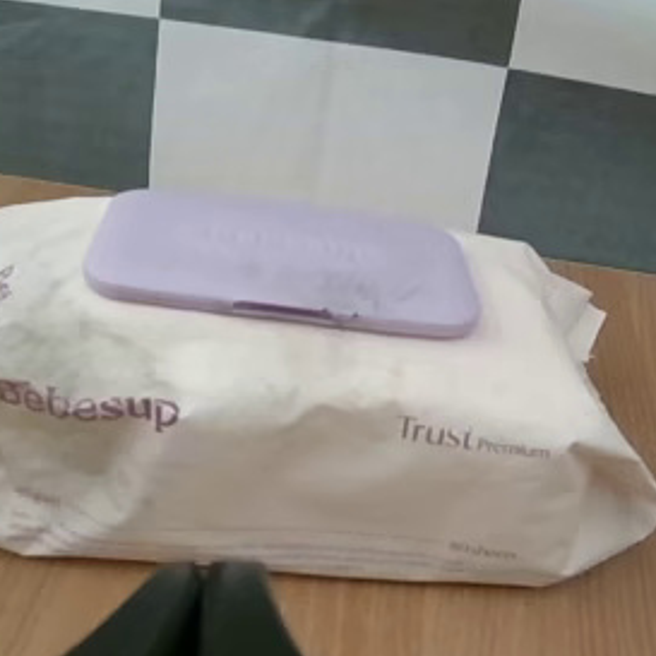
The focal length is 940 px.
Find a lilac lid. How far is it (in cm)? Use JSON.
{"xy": [282, 265], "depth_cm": 26.2}
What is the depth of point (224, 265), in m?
0.259
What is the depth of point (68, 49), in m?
0.425
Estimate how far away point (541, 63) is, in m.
0.396
